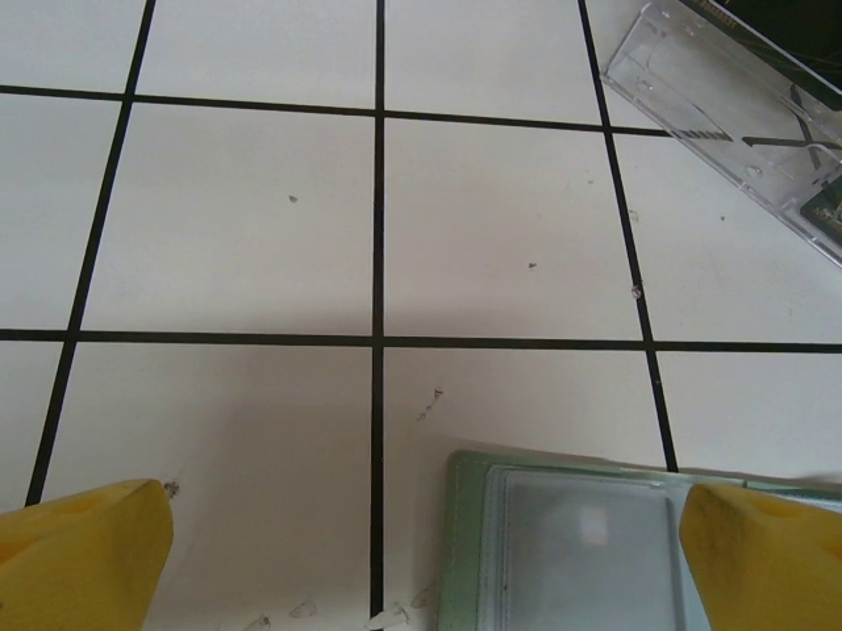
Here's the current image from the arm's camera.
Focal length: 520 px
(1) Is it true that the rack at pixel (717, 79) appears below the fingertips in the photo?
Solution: no
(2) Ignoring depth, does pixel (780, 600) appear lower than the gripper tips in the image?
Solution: yes
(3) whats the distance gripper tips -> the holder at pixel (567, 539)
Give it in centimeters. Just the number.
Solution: 8.9
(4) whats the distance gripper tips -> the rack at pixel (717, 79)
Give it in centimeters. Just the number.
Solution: 22.0
